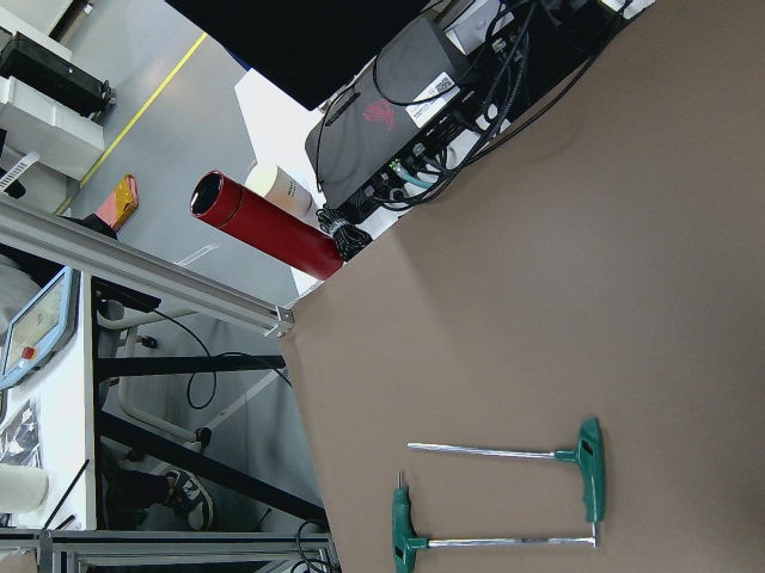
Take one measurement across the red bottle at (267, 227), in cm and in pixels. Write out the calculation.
Physical size: about 6.0 cm
Edge pixels: (257, 248), (278, 208)
Apparent size = sqrt((278 - 257)^2 + (248 - 208)^2) = 45 px
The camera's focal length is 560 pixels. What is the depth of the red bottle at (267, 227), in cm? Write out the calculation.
Distance = focal length * physical size / apparent size = 560 * 6.0 / 45 = 74.7 cm
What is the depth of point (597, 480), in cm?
43.7
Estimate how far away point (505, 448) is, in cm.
50.5
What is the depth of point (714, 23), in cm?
51.6
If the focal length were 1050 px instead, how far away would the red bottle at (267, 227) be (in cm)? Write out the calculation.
Distance = focal length * physical size / apparent size = 1050 * 6.0 / 45 = 140.0 cm
